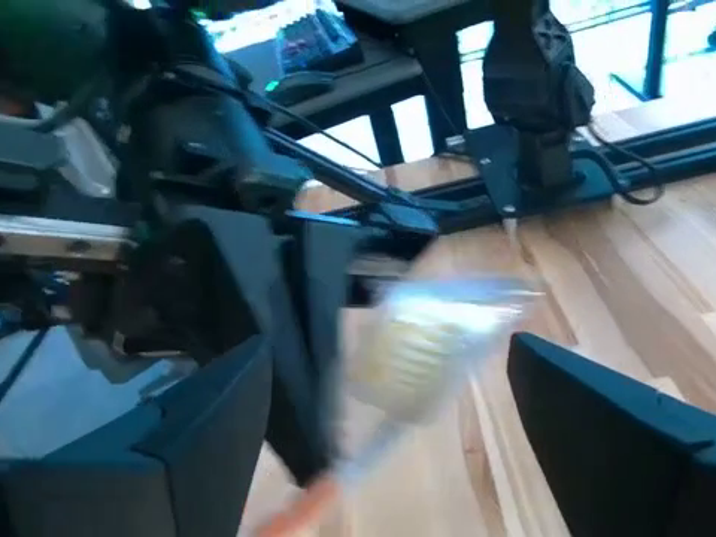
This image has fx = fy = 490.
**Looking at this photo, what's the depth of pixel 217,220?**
132 millimeters

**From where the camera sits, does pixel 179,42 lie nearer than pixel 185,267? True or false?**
false

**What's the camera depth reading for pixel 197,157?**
150 millimeters

